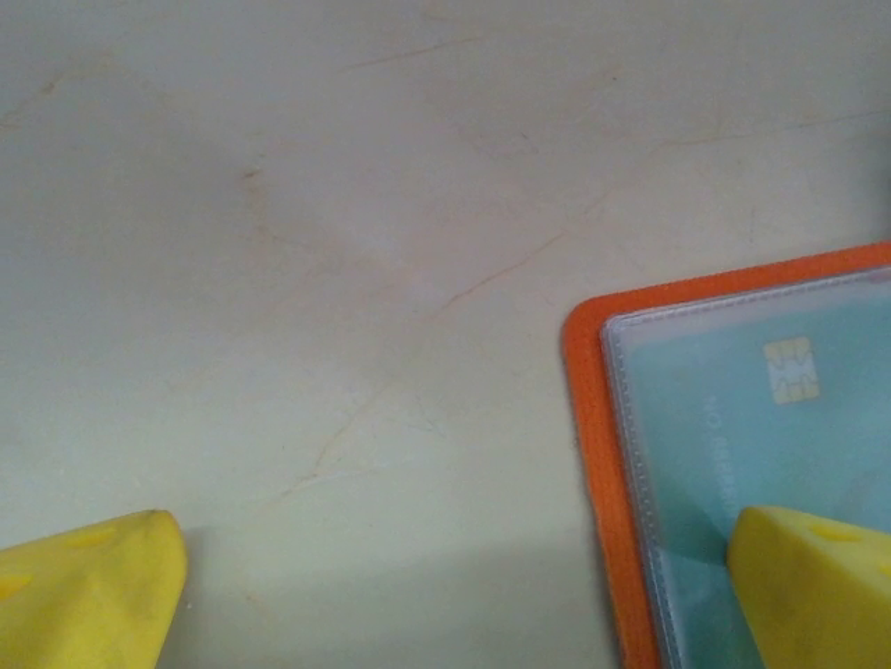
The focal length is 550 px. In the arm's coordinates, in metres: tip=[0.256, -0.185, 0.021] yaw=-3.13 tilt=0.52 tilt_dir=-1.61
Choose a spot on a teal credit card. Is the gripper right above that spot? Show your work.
Teal credit card: pixel (753, 396)
Going straight down, the gripper lands at: (454, 526)
Error right in the image ≈ 0.054 m
Error up in the image ≈ 0.022 m
Image right, in the arm's axes = (cos(yaw), sin(yaw)) = (cos(-3.13), sin(-3.13)) = (-1.000, -0.012)
Image up, in the arm's axes = (-sin(yaw), cos(yaw)) = (0.012, -1.000)
Move = error right * image right + error up * image up = 0.054 * (-1.000, -0.012) + 0.022 * (0.012, -1.000) = (-0.054, -0.023) m
Goal = tip + move = (0.256, -0.185) + (-0.054, -0.023) = (0.202, -0.208) m
Length of the move = sqrt((-0.054)^2 + (-0.023)^2) = 0.059 m
Lined up (within 0.02 m)? 0.059 >= 0.02, so no
